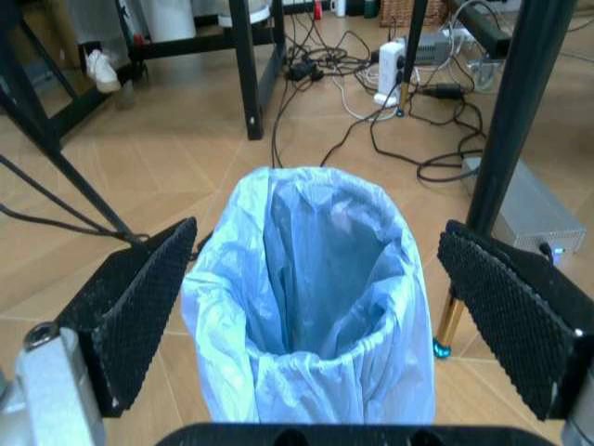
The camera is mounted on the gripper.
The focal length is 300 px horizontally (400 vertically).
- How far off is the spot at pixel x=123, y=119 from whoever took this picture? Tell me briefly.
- Roughly 137.8cm.
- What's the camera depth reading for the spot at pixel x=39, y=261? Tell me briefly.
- I'd say 78.7cm.
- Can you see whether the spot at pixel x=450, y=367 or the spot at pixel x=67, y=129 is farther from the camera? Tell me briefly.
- I'd go with the spot at pixel x=67, y=129.
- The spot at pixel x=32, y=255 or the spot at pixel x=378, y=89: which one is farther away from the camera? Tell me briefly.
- The spot at pixel x=378, y=89 is further.
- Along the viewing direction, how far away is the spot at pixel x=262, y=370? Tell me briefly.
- Depth: 25.8cm.
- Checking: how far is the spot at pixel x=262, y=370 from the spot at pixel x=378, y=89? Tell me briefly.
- Roughly 109.3cm.
